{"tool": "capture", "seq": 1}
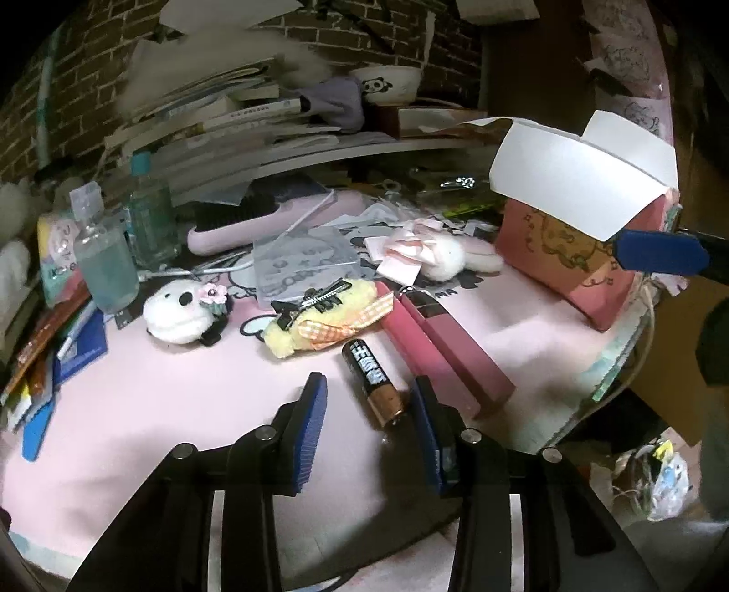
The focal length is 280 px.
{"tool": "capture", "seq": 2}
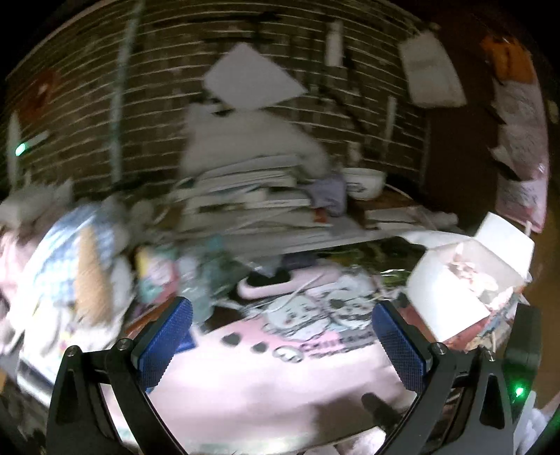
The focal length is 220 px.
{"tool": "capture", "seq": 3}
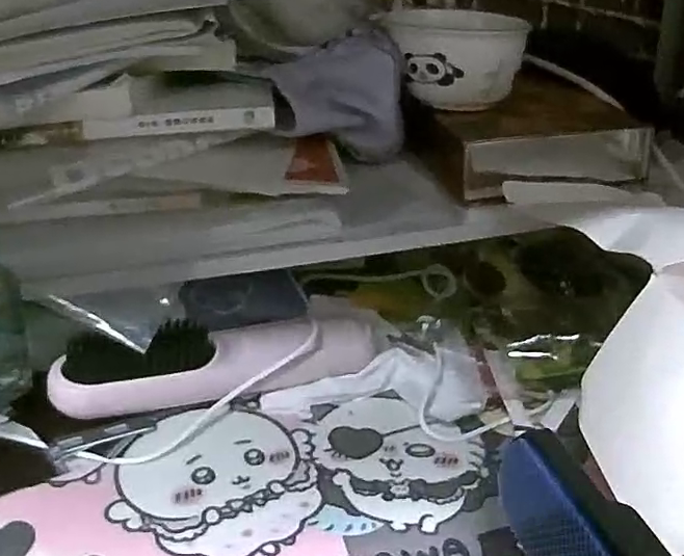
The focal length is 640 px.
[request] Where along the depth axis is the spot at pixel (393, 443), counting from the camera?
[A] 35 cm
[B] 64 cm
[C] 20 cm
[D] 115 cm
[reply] A
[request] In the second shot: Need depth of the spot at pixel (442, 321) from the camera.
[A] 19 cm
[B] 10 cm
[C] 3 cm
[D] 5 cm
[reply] A
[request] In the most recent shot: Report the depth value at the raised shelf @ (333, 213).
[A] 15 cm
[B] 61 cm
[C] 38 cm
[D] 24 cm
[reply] C
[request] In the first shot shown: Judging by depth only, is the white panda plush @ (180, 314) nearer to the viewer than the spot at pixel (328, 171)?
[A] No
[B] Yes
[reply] B
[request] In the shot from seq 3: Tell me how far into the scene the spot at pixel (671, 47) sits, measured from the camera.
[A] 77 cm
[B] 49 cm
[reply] A
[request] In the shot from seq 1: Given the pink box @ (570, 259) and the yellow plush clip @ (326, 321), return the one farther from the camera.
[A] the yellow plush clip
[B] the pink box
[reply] B
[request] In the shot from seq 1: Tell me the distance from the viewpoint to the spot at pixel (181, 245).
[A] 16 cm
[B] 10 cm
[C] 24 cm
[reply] C
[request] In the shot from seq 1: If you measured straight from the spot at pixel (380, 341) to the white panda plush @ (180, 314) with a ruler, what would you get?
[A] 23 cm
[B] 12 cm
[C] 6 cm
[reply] B
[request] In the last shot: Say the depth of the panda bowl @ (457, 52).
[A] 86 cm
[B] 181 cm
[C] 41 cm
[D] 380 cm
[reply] C
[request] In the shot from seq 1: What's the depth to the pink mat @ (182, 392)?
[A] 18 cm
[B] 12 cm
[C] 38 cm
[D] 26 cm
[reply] B
